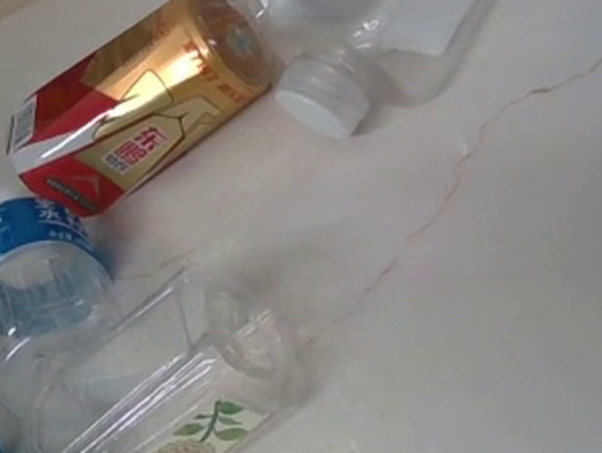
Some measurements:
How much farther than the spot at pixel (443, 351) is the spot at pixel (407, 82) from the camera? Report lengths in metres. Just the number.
0.058
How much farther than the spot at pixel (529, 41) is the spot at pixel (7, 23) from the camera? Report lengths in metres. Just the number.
0.395
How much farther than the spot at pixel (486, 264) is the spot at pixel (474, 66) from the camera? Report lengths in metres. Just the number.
0.053
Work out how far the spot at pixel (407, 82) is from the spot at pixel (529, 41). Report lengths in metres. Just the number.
0.056
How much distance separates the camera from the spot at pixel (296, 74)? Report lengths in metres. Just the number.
0.358
